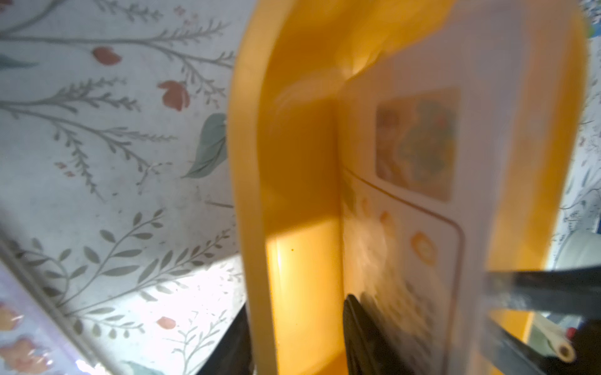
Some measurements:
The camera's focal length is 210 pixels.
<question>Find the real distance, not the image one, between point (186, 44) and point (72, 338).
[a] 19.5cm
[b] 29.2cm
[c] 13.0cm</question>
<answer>[c]</answer>
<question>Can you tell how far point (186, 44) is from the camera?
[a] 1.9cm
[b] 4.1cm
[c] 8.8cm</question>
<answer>[c]</answer>
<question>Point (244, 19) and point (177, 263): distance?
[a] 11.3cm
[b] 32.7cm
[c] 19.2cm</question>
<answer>[a]</answer>
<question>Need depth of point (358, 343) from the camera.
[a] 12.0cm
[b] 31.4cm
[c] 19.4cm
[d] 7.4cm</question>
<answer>[d]</answer>
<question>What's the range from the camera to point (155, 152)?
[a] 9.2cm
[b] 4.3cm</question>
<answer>[a]</answer>
